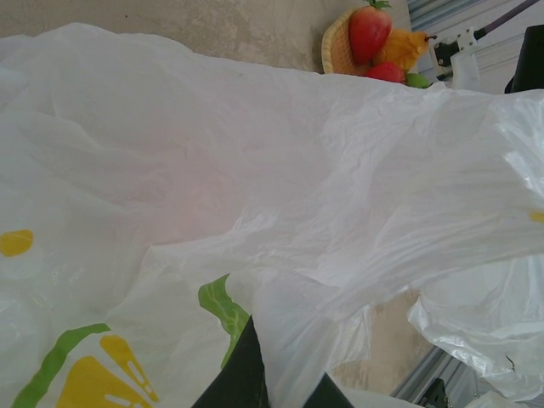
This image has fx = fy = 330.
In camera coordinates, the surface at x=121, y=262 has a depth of 21.0cm.
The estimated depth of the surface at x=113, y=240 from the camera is 21.0cm.
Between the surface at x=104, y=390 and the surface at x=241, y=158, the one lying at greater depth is the surface at x=241, y=158.
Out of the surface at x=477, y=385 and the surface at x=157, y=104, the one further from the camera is the surface at x=477, y=385.
